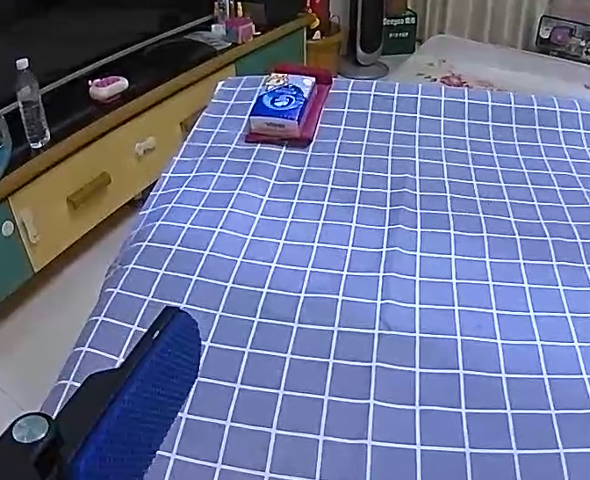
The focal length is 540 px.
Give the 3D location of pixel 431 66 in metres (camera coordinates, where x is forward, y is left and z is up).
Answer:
(2.178, -0.575, 0.743)

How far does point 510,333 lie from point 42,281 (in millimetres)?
1415

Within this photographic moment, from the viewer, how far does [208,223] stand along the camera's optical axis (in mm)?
423

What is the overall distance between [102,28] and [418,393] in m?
1.66

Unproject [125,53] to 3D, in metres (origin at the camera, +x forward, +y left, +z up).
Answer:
(1.704, 0.601, 0.604)

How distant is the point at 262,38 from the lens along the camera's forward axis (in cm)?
191.7

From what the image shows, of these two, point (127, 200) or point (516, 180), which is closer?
point (516, 180)

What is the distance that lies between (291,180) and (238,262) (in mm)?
111

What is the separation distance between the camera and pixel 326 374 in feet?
1.01

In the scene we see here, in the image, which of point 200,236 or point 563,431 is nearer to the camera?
point 563,431

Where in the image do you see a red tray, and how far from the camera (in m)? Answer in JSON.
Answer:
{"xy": [316, 109], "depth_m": 0.545}

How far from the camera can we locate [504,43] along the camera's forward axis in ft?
8.72

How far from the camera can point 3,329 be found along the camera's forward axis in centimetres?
129.8

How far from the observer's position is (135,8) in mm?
1674

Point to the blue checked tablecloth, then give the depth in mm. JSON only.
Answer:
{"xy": [444, 255], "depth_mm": 378}

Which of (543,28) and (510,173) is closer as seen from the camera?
(510,173)

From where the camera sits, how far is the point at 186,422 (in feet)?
0.94

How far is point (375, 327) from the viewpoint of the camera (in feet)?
1.09

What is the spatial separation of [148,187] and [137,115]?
23.4cm

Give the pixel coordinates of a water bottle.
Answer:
(32, 105)
